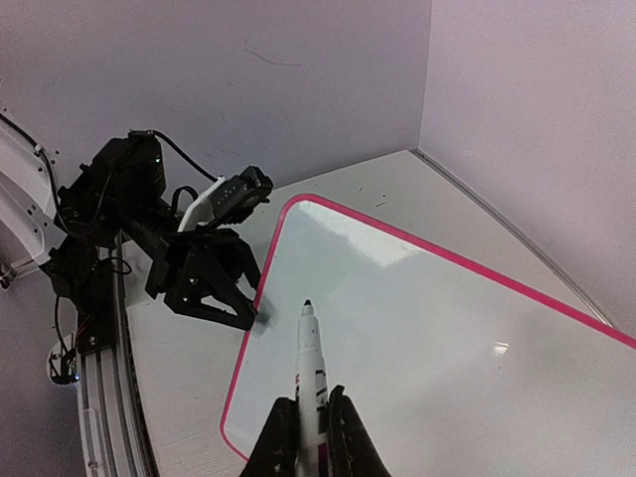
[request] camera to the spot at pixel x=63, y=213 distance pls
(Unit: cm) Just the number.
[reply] 30.0
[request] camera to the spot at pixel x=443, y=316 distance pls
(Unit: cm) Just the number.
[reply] 21.6
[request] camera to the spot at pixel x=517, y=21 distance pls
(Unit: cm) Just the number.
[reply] 43.1
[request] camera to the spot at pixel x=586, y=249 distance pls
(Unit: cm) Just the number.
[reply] 47.1
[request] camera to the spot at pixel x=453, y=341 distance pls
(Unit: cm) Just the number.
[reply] 21.3
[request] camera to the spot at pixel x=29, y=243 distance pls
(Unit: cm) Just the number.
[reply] 35.8
